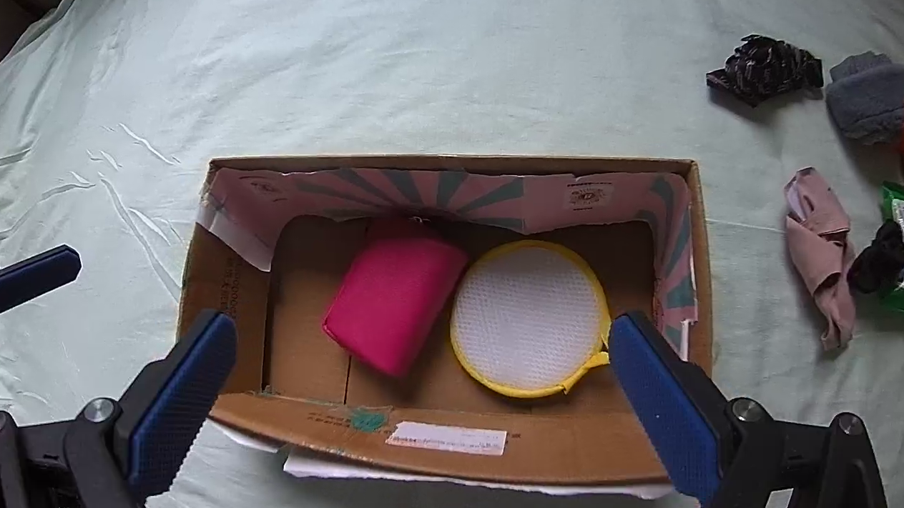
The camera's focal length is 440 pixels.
(1) If I stand where the camera is, which way do I move my hand to go from the black patterned scrunchie to the pink pouch, left or right?
Solution: left
(2) If this photo were rotated 90 degrees clockwise, would the black patterned scrunchie be below or above the pink pouch?
Solution: below
(3) With the gripper at the image centre, which of its sides is less likely to bump the open cardboard box seen at (248, 274), right or left?
Solution: right
(4) In OpenGL-style texture coordinates with v = 0 at the bottom of the image, which has the smaller v, the pink pouch or the black patterned scrunchie?
Solution: the pink pouch
(5) In a horizontally flipped print of this photo, which half, left or right, should you tell a friend to check for the part of the open cardboard box seen at (248, 274)?
Solution: right
